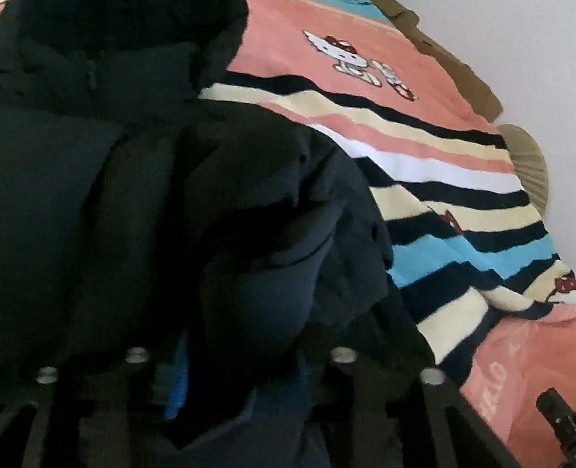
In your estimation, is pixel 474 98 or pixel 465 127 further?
pixel 474 98

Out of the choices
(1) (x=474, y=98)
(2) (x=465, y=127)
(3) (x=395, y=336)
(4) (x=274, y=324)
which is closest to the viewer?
(4) (x=274, y=324)

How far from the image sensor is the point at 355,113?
0.427 metres

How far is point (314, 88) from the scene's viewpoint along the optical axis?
1.334 feet

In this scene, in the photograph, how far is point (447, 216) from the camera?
37.9cm

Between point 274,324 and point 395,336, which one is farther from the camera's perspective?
point 395,336

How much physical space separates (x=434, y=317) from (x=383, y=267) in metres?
0.097

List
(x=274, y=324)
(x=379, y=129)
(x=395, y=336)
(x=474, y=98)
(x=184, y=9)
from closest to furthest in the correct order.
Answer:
(x=274, y=324) → (x=395, y=336) → (x=184, y=9) → (x=379, y=129) → (x=474, y=98)

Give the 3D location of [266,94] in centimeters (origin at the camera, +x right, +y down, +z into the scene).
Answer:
(-2.4, -18.2, 37.0)

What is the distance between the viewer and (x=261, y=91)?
370 mm

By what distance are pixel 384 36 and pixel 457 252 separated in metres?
0.772

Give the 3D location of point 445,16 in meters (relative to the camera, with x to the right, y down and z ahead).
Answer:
(0.571, -0.705, 0.728)

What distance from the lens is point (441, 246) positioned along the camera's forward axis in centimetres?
30.9

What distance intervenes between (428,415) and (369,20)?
1.087m

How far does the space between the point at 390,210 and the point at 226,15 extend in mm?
296

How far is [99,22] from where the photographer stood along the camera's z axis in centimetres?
24.6

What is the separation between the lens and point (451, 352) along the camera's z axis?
0.784 feet

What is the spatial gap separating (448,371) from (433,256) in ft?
0.396

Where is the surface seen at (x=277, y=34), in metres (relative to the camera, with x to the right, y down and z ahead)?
(-0.007, -0.386, 0.500)

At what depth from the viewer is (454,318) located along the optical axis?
258 millimetres

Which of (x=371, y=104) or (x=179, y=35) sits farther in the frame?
(x=371, y=104)

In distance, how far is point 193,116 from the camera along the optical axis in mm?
250

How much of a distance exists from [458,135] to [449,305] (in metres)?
0.460
